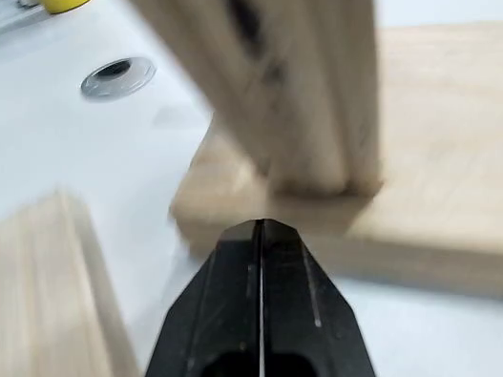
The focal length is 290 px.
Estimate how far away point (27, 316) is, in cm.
11.8
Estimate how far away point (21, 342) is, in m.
0.111
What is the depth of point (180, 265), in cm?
13.6
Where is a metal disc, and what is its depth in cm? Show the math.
Location: (122, 77)
Opposite edges: (81, 91), (154, 67)
Apparent size = sqrt((154 - 81)^2 + (91 - 67)^2) = 77 px
Physical size ≈ 6.7 cm
Depth = focal length * physical size / apparent size = 290 * 6.7 / 77 = 25.2 cm
